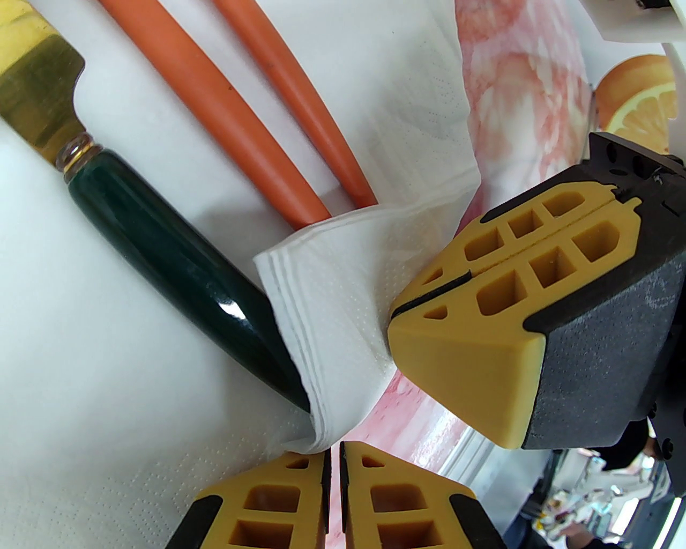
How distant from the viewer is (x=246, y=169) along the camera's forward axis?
62 mm

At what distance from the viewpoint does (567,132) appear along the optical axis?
9.02 inches

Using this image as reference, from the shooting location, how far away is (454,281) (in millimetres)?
77

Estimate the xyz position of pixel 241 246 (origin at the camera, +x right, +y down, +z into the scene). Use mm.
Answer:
(-18, -6, 67)

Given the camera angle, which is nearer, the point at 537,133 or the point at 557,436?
the point at 557,436

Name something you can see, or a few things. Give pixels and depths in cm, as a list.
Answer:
- paper napkin [106,376]: 5.3 cm
- knife [177,257]: 5.2 cm

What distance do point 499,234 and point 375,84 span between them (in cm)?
4.8

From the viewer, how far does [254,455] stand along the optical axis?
0.256ft

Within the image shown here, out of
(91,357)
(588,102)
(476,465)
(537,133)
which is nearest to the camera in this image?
(91,357)

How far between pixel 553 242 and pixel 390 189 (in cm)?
4.4

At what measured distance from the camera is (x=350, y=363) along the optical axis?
0.08 metres

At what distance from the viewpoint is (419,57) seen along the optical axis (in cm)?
9.2

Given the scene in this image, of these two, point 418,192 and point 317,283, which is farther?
point 418,192

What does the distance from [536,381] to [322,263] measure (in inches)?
1.82

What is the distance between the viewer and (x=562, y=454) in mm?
539

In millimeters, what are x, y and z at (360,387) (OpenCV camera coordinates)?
(6, 27, 84)

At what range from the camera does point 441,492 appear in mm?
62

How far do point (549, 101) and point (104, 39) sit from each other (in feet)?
0.82
